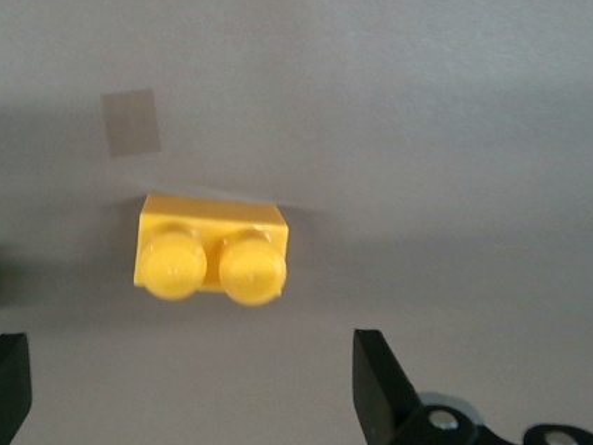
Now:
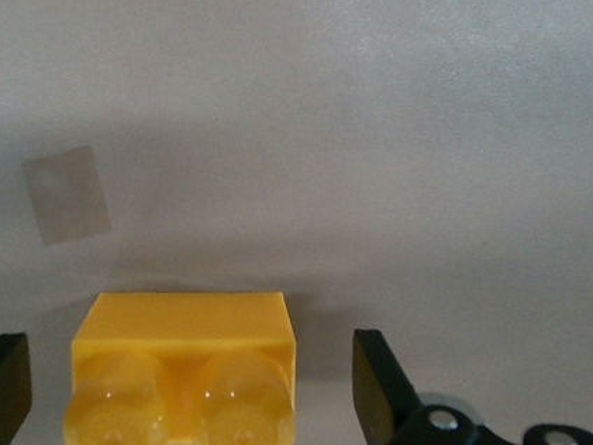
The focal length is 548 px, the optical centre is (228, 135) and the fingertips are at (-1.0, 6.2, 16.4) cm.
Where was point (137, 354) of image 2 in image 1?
[182, 226]
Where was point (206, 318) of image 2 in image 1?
[226, 213]
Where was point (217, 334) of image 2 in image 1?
[236, 220]
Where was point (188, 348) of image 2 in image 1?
[216, 226]
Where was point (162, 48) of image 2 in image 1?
[210, 25]
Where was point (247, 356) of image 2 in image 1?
[254, 234]
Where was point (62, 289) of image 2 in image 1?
[121, 190]
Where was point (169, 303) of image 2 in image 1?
[199, 203]
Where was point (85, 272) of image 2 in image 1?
[139, 179]
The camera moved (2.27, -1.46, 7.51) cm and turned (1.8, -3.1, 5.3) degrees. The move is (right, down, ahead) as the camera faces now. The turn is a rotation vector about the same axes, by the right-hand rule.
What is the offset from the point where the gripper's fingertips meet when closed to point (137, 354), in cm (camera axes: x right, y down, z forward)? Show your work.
Same point in image 1: (182, 226)
Lens distortion: small
With the camera's turn undone = (182, 226) rotated by (-1.8, 3.1, -5.3) degrees = (221, 246)
Disparity in y = 246 - 354 = -108 px
Pixels from centre = 246 - 135 = 111 px
Depth = (focal length * move down - pixels from centre * move ahead) / disparity = (548 * (-1.46) - 111 * 7.51) / (-108) = (-800.08 - 833.61) / (-108) = -1633.69 / (-108) = 15.1 cm
Right of the camera = (x - centre x) * depth / focal length = (137 - 228) * 15.1 / 548 = -2.5 cm
Down from the camera = (y - centre y) * depth / focal length = (354 - 135) * 15.1 / 548 = 6.0 cm
From the fingertips = (right, down, depth) - fingertips = (-2.5, 6.0, 15.1) - (-1.0, 6.2, 16.4) = (-1.5, -0.2, -1.3) cm
Is that point where the fingertips would close? yes
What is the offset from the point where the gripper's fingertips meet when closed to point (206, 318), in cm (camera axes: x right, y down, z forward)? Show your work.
Same point in image 1: (226, 213)
Lens distortion: small
With the camera's turn undone = (226, 213) rotated by (-1.8, 3.1, -5.3) degrees = (264, 229)
Disparity in y = 229 - 318 = -89 px
Pixels from centre = 229 - 135 = 94 px
Depth = (focal length * move down - pixels from centre * move ahead) / disparity = (548 * (-1.46) - 94 * 7.51) / (-89) = (-800.08 - 705.94) / (-89) = -1506.02 / (-89) = 16.9 cm
Right of the camera = (x - centre x) * depth / focal length = (206 - 228) * 16.9 / 548 = -0.7 cm
Down from the camera = (y - centre y) * depth / focal length = (318 - 135) * 16.9 / 548 = 5.6 cm
From the fingertips = (right, down, depth) - fingertips = (-0.7, 5.6, 16.9) - (-1.0, 6.2, 16.4) = (0.3, -0.6, 0.5) cm
Is that point where the fingertips would close? maybe
